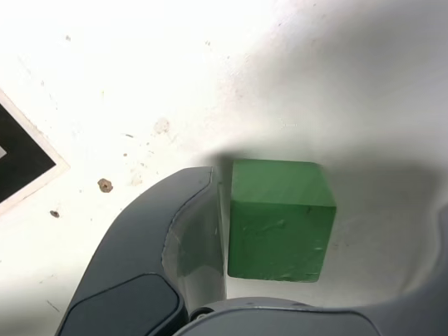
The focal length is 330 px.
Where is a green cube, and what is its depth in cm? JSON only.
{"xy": [282, 212], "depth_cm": 12.1}
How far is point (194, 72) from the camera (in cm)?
13.8
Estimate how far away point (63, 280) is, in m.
0.212
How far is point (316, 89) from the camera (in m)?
0.138
